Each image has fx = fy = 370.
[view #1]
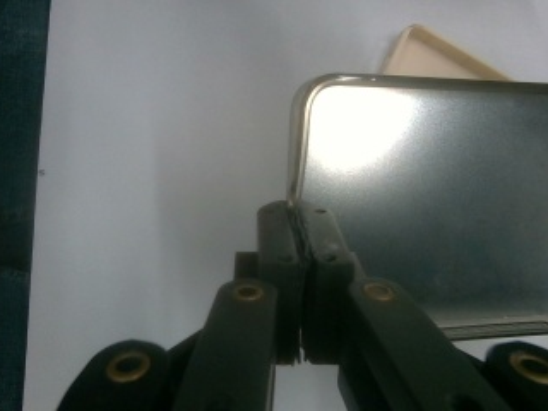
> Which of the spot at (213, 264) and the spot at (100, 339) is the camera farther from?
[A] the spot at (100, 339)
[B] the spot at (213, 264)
B
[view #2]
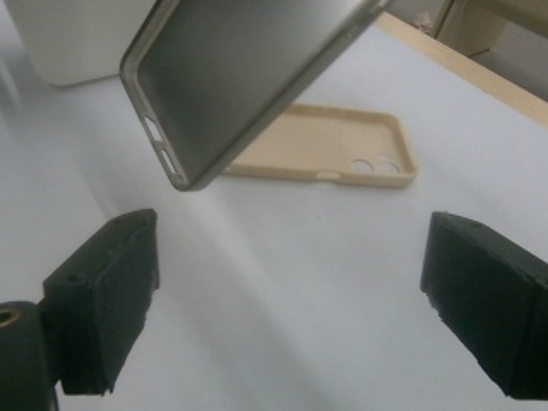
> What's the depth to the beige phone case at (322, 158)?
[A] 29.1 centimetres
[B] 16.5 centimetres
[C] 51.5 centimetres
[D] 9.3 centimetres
A
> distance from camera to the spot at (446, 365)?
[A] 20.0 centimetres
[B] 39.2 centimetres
A
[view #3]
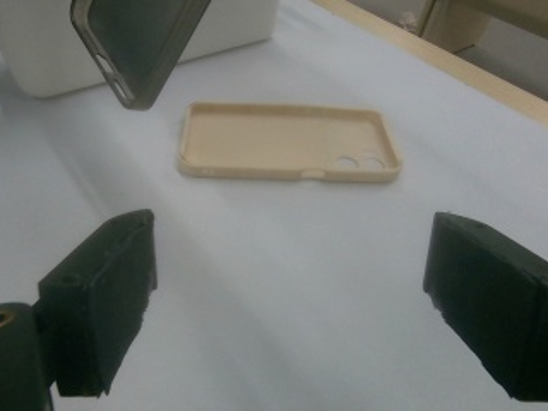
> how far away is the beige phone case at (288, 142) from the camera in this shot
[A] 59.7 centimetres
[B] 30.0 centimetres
B
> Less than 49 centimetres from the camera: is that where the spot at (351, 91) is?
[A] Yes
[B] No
A
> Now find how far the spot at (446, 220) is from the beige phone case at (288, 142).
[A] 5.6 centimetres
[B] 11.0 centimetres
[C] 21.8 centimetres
C
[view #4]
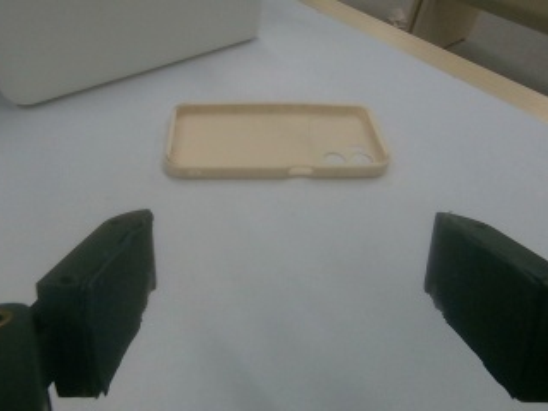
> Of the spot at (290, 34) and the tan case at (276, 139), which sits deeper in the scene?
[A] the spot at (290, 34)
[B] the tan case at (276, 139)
A
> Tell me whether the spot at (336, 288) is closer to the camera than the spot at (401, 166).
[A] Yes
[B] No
A
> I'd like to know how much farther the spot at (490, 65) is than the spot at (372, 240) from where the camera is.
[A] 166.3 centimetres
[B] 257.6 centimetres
A
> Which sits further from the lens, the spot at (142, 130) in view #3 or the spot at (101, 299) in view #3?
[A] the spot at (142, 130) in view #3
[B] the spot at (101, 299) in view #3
A
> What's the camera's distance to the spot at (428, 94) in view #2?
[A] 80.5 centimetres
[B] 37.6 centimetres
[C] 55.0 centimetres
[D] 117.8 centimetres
B
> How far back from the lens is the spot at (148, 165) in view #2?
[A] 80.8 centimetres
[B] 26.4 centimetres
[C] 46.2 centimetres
B
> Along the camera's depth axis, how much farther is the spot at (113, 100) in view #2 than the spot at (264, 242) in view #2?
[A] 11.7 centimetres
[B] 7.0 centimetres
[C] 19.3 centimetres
B
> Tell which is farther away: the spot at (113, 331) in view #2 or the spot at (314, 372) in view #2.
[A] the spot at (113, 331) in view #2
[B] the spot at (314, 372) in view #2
B
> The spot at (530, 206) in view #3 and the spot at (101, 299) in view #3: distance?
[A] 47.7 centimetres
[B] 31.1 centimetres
B
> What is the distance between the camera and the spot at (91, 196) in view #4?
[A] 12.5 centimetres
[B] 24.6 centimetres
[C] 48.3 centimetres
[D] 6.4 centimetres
B
